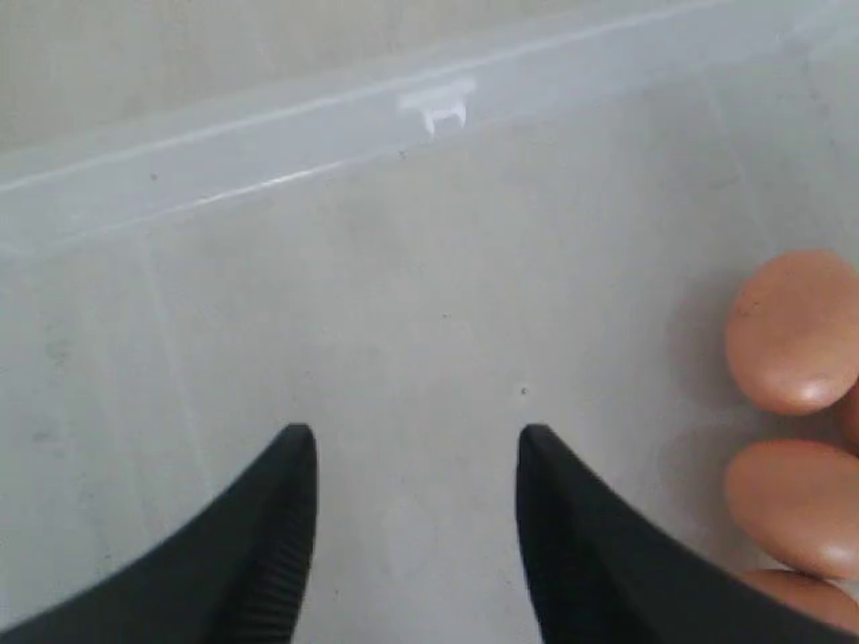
fingertip-to-brown egg @ (792, 329) lateral offset: Right by 4.5 in.
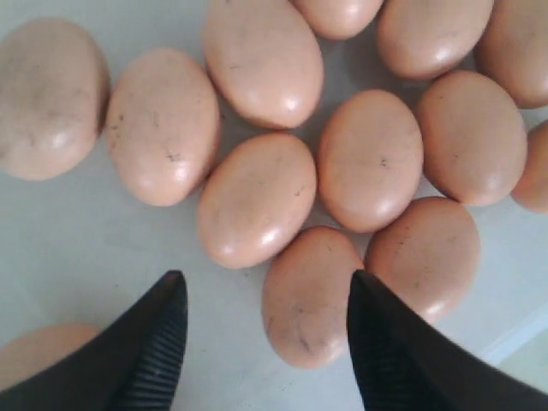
fingertip-to-brown egg @ (54, 73) lateral offset: Left by 2.7 in.
